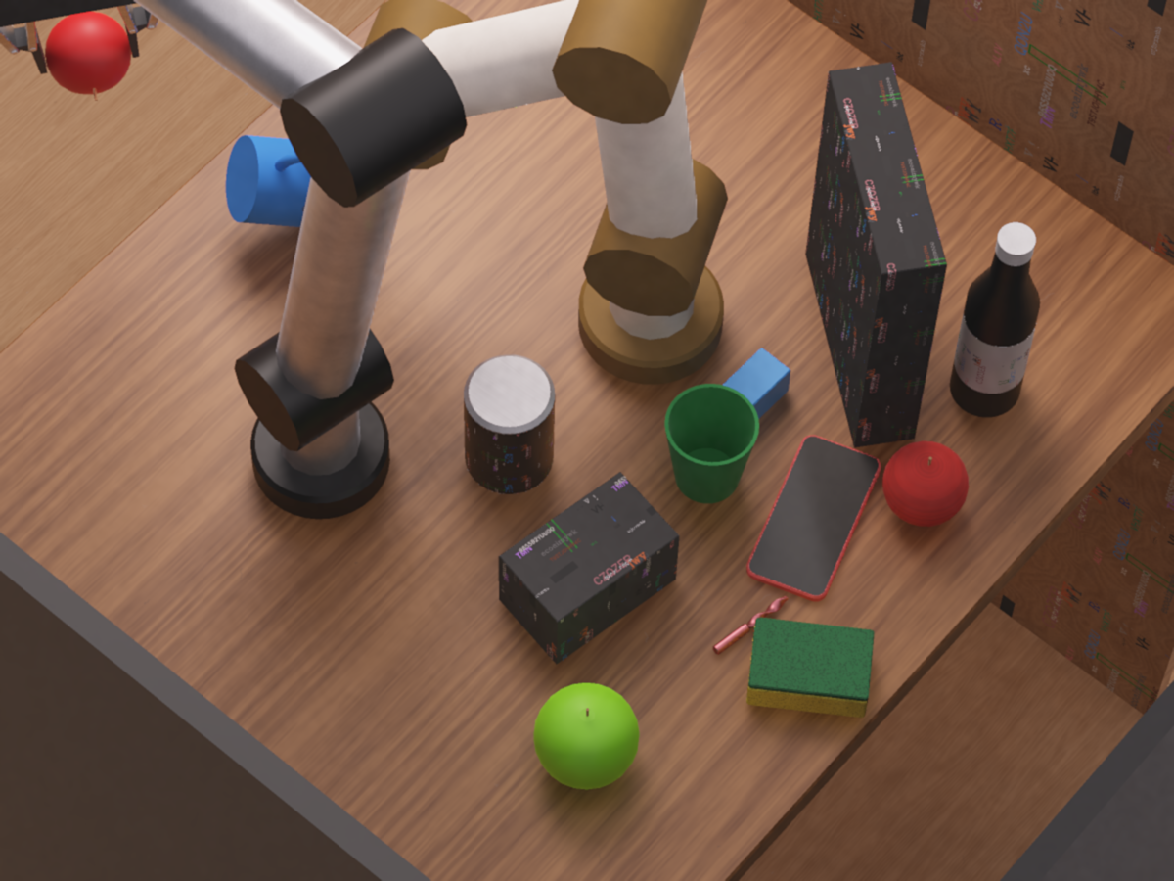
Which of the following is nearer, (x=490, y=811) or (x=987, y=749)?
(x=490, y=811)

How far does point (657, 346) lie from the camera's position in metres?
3.215

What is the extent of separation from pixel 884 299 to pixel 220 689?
618mm

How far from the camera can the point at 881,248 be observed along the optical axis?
2.985 m

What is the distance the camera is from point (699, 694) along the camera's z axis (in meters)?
3.094

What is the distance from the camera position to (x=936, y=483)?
3124 mm

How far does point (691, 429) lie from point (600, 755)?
32.3 centimetres

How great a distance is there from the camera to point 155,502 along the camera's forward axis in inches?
124.87

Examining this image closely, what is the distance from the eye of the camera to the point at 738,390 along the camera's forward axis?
3.195m

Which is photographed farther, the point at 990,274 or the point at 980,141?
the point at 980,141

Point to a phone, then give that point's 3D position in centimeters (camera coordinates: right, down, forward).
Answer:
[813, 518], at (18.7, 6.4, 316.7)

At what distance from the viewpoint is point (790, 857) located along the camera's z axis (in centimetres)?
401.1

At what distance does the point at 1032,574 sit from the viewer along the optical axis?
13.298 feet

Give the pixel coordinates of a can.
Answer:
(509, 424)

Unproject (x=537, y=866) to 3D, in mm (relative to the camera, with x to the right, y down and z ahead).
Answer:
(-39, 335, 3016)

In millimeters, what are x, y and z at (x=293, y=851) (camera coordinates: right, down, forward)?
(-188, 263, 2462)

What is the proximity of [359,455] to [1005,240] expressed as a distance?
55.8 cm

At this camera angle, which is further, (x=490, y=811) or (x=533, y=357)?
(x=533, y=357)

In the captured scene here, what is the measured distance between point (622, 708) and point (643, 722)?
0.234 ft
